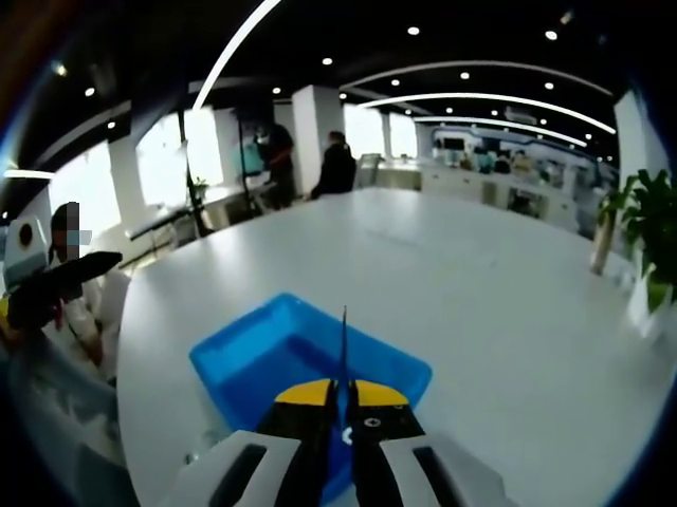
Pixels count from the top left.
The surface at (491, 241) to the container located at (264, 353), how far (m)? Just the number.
0.513

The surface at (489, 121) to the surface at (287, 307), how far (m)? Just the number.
5.908

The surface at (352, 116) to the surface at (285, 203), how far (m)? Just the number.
3.073

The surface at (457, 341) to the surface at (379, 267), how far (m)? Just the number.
0.191

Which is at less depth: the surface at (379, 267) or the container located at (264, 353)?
container located at (264, 353)

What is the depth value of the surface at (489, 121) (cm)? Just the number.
346.6

